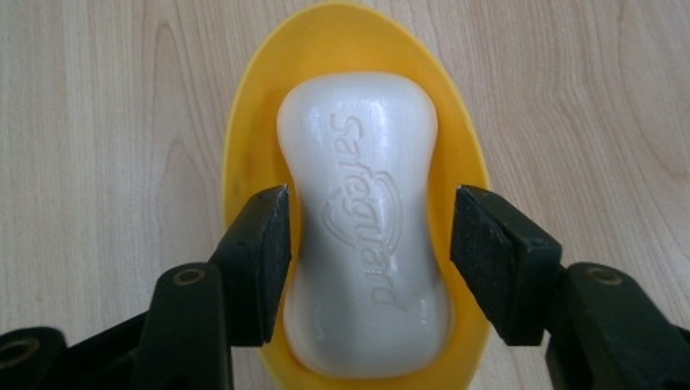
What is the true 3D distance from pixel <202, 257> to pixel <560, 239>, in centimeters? 15.5cm
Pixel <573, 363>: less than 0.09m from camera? yep
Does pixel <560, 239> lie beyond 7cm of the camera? yep
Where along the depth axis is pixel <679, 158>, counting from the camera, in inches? 6.3in
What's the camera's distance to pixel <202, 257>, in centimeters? 14.9cm
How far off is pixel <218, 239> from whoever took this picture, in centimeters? 15.0cm
